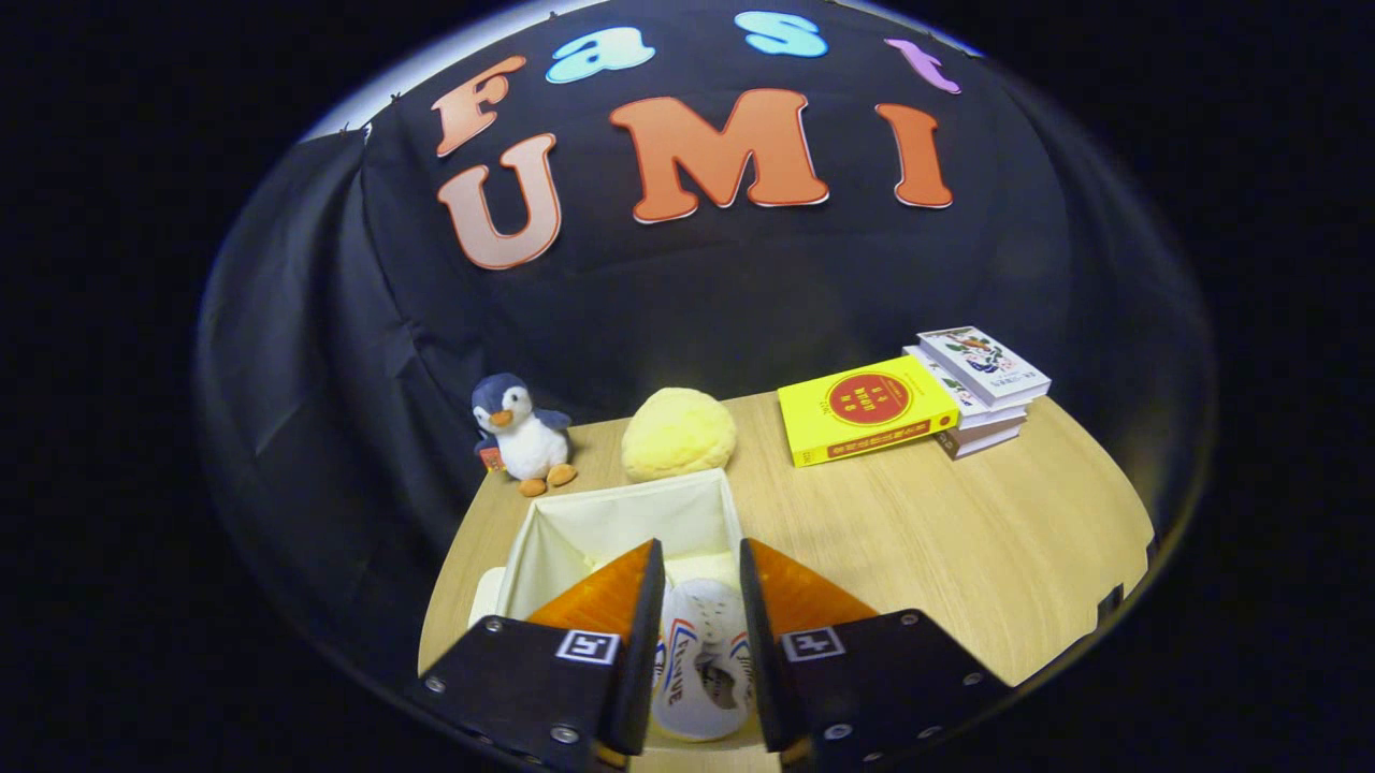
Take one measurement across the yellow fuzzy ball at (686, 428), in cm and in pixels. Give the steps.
Real size ≈ 15.7 cm
Endpoints: (622, 441), (732, 419)
Apparent size = √((732 − 622)² + (441 − 419)²) = 112 px
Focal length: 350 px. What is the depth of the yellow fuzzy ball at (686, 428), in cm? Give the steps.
Distance = focal length × real size / apparent size = 350 × 15.7 / 112 = 49.1 cm
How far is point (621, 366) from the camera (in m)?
0.766
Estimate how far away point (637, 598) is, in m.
0.095
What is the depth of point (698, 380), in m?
0.764
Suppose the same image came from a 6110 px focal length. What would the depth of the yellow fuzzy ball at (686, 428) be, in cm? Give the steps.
Distance = focal length × real size / apparent size = 6110 × 15.7 / 112 = 856.5 cm
